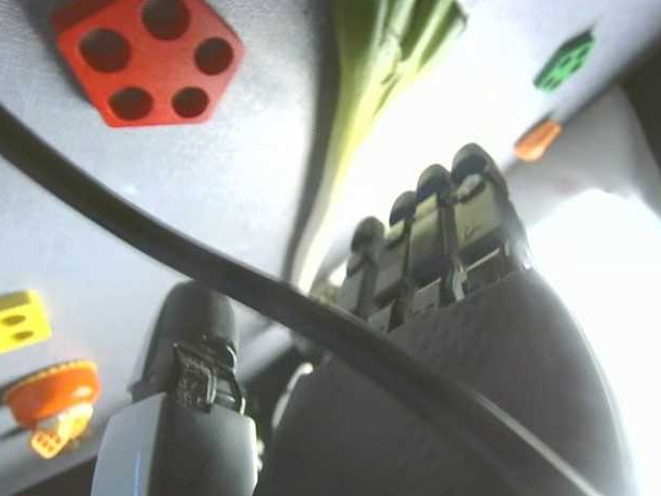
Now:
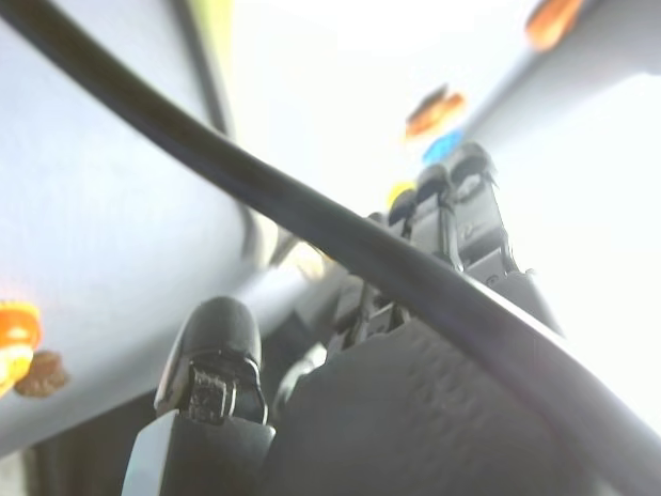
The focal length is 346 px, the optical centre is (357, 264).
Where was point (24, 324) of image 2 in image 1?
[86, 381]
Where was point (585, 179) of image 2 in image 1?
[553, 260]
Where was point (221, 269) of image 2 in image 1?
[241, 325]
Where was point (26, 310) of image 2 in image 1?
[87, 367]
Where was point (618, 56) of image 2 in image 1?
[580, 169]
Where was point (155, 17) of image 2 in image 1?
[298, 161]
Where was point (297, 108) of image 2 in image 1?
[354, 207]
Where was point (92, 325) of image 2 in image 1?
[120, 379]
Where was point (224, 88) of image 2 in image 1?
[325, 204]
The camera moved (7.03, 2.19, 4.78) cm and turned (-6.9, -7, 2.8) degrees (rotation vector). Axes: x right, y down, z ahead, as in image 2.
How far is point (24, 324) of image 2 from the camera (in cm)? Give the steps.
Same point in image 1: (86, 381)
Lens distortion: too large to triangulate
Depth ≈ 23.8 cm
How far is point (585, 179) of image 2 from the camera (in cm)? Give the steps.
Same point in image 1: (553, 260)
Lens distortion: small
Without the rotation = (553, 260) rotated by (6.9, 7, -2.8) degrees = (614, 204)
Shift in x = 614 − 585 = 29 px
Pixels from centre = 614 − 357 = 257 px
Depth = (focal length × move right − pixels from centre × move ahead) / shift = (346 × 7.03 − 257 × 4.78) / 29 = (2432.38 − 1228.46) / 29 = 1203.92 / 29 = 41.5 cm
